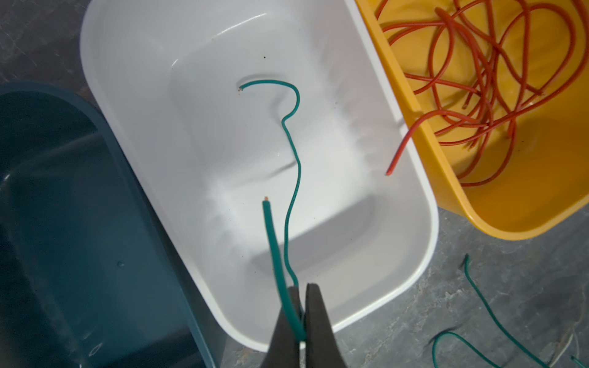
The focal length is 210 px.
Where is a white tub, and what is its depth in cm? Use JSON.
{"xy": [170, 55], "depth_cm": 16.7}
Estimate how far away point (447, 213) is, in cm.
21.2
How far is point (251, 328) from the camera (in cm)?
14.1
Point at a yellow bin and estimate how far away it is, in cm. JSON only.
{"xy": [538, 192], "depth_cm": 16.9}
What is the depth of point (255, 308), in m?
0.154
